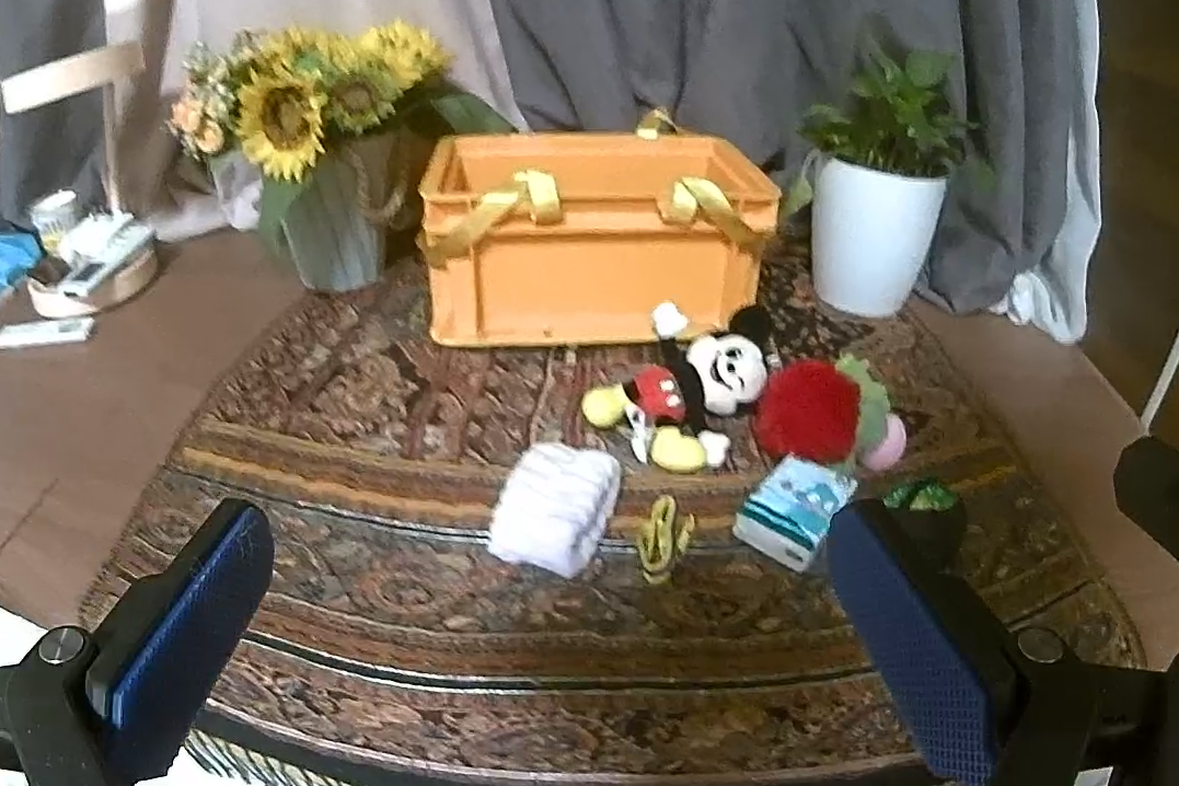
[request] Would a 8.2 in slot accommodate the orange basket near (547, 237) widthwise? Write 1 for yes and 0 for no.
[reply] 0
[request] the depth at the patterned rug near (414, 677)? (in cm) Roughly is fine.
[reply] 30
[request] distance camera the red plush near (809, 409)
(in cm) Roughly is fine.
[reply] 41
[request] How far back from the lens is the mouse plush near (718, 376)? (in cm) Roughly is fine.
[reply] 47
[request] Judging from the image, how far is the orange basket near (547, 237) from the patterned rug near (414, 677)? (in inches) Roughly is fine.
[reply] 14
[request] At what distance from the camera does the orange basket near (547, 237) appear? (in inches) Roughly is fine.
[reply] 21
